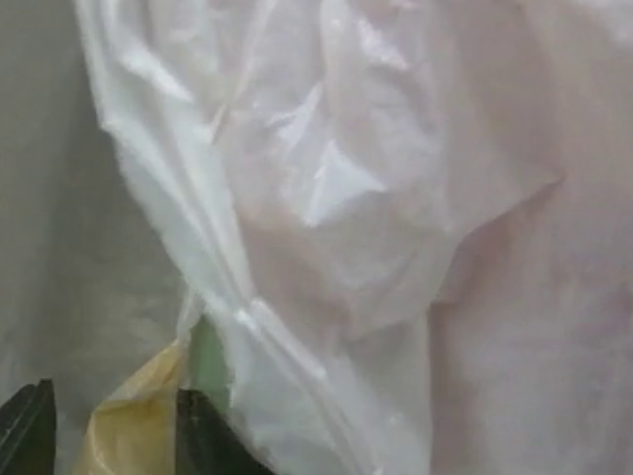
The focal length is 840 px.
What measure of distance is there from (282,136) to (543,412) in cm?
7.3

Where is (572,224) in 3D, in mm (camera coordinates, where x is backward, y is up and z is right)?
(-172, 2, 47)

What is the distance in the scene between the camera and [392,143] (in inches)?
6.21

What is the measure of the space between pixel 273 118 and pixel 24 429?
74 mm

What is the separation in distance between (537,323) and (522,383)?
0.47 inches

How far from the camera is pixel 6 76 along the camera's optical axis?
0.562 feet

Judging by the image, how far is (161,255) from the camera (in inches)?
6.59

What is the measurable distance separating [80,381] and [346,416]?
0.193 feet

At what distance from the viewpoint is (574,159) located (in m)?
0.172

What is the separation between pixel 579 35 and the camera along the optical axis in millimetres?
168

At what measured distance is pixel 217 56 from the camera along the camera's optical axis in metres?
0.164

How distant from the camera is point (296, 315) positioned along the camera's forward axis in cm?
14.9

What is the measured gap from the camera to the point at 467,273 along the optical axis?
6.71 inches

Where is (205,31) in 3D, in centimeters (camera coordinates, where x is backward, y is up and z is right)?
(-16.6, 4.0, -2.2)

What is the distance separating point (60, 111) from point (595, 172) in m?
0.105

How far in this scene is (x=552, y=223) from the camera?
0.172 meters

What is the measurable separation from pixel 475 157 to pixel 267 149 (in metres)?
0.039

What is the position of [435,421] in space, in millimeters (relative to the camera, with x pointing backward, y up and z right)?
(-166, -35, 22)
